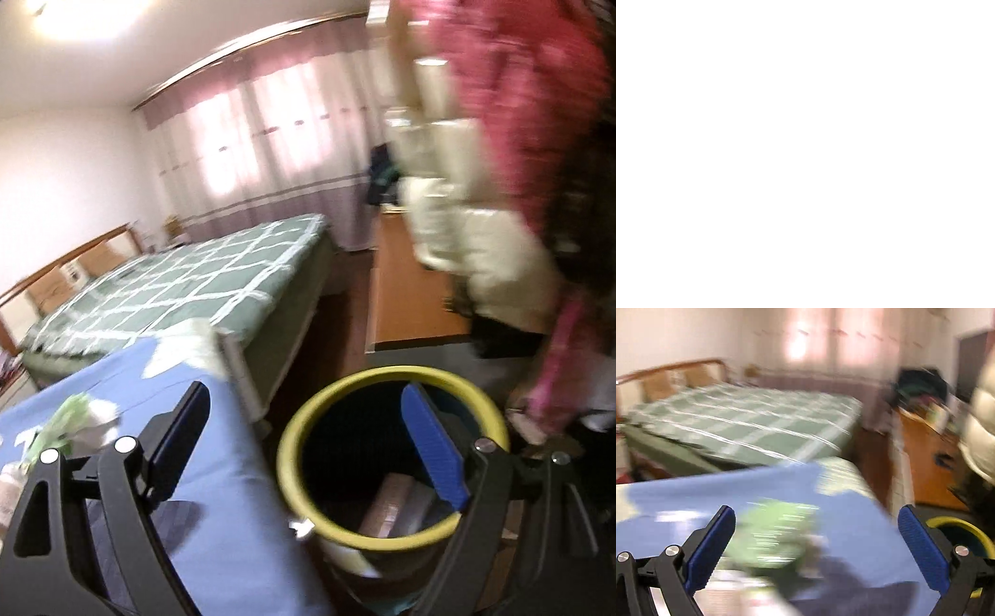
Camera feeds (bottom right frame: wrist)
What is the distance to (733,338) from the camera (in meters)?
2.906

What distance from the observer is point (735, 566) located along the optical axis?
23.1cm

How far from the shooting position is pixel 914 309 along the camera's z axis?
2076 mm

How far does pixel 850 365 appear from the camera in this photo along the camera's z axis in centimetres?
285.8

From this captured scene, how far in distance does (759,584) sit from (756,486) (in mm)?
246

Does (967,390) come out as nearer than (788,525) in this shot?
No

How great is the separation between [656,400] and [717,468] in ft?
5.466

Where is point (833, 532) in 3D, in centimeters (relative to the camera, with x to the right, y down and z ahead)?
(4.9, 12.5, 34.3)

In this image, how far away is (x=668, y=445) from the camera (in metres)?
1.133

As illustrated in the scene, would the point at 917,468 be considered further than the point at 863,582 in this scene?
Yes

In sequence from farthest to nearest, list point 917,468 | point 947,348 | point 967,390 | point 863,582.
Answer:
point 947,348
point 967,390
point 917,468
point 863,582

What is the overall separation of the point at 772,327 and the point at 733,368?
103.4 centimetres

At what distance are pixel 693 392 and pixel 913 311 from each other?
337.1cm

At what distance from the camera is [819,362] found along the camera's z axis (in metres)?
3.021

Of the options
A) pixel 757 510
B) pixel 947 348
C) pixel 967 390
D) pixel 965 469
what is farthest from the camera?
pixel 947 348

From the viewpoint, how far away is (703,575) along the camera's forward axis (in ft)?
0.223

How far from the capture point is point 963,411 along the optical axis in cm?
138.7

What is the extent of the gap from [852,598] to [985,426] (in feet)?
1.812

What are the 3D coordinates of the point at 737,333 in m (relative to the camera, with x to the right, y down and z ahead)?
(-1.263, -2.284, 2.930)

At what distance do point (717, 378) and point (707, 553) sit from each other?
334.4cm

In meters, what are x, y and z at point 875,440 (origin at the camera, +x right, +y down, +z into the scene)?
(1.025, -0.310, 2.817)

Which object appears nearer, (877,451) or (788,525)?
(788,525)

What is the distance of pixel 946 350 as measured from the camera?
78.70 inches
